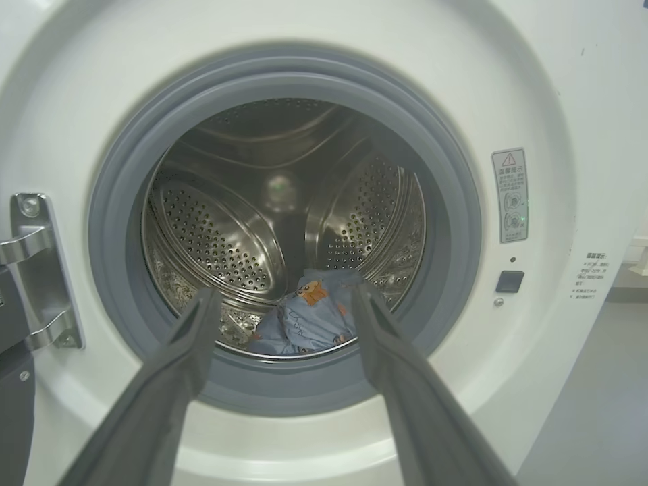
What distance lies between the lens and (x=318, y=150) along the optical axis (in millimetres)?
503

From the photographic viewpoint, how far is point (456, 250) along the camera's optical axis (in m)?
0.289

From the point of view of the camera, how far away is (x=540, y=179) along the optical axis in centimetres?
27.4

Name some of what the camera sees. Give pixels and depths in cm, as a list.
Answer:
- steel drum (281,203): 53.3 cm
- clothes (308,320): 44.8 cm

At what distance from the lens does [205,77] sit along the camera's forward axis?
0.198m

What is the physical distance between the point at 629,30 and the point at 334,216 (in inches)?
15.98

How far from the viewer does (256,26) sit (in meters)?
0.194

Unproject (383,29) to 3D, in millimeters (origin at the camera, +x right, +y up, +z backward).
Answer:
(38, 137, -209)

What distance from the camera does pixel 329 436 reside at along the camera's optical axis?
35.6cm

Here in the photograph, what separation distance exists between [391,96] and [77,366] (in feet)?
1.117

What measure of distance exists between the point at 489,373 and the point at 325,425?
0.174 meters

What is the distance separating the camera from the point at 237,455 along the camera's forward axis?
34.4 cm

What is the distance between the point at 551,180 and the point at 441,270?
11.1cm

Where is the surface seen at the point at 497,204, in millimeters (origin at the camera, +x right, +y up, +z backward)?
(141, 31, -280)

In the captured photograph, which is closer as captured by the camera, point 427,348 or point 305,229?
point 427,348

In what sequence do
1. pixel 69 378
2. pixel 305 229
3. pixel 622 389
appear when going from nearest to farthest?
pixel 69 378 < pixel 305 229 < pixel 622 389

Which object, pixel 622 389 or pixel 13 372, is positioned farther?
pixel 622 389

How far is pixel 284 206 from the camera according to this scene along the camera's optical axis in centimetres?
53.6
